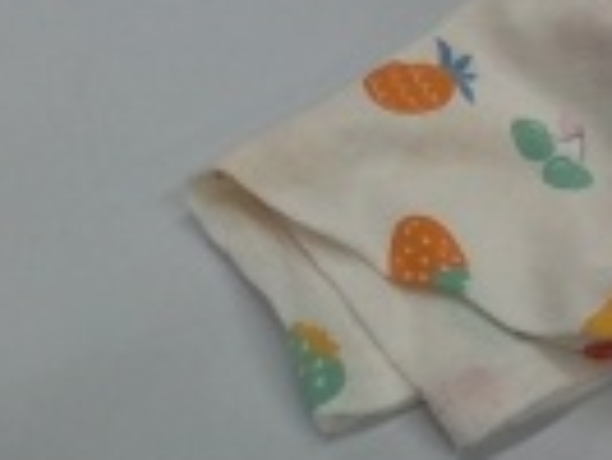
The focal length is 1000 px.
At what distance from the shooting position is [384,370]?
26.2 cm

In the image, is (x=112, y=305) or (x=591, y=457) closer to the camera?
(x=591, y=457)

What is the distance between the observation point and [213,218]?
0.29 meters

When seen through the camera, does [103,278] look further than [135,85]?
No

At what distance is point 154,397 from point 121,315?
0.095ft

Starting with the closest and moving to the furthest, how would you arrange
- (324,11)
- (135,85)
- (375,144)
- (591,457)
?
(591,457)
(375,144)
(135,85)
(324,11)

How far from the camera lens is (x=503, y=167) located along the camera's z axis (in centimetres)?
29.9

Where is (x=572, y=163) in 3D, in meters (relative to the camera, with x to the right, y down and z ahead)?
(0.079, -0.020, 0.300)

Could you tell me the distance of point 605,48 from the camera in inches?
12.02

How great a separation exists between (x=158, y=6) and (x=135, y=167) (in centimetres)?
8.8

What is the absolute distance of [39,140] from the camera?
0.32m

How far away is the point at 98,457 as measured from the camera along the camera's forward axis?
24.0cm

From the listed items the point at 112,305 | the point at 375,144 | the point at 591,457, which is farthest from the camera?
the point at 375,144

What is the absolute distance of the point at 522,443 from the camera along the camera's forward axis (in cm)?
25.2

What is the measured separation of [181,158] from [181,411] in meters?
0.10

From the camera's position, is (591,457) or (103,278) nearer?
(591,457)

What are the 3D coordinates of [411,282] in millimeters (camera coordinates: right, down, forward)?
(29, 15, 274)

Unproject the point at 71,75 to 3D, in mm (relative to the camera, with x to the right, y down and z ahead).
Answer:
(-80, -52, 343)

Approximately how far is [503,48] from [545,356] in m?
0.11

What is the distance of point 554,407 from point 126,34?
201 mm

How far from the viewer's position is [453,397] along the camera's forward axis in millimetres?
253

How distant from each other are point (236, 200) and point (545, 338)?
9.7 centimetres

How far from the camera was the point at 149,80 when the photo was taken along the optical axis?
343mm
